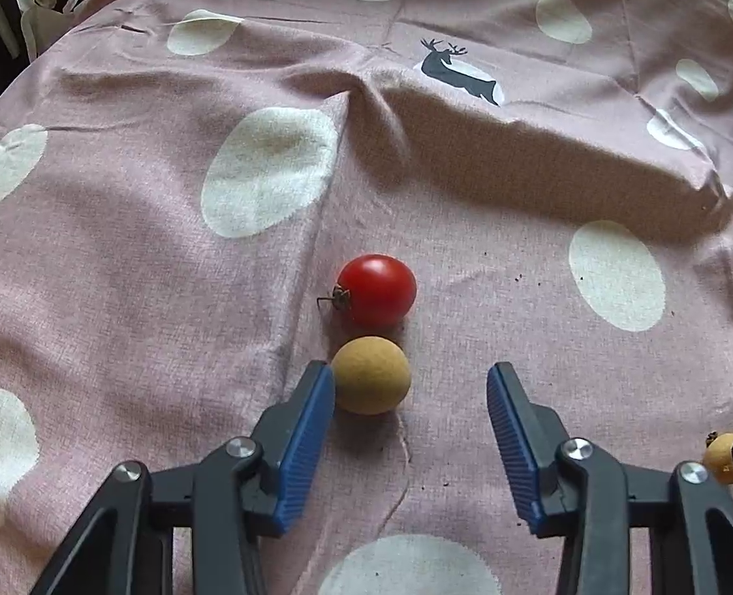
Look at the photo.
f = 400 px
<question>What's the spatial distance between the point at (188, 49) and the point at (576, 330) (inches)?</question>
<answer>About 12.2 inches</answer>
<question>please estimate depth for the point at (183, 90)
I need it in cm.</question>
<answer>About 19.6 centimeters</answer>
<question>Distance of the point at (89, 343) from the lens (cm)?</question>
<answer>About 13.5 centimeters</answer>
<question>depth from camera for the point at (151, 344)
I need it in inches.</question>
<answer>About 5.2 inches</answer>
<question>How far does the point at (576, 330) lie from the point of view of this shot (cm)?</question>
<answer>About 16.4 centimeters</answer>
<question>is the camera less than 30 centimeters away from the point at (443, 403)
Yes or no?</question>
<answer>Yes</answer>
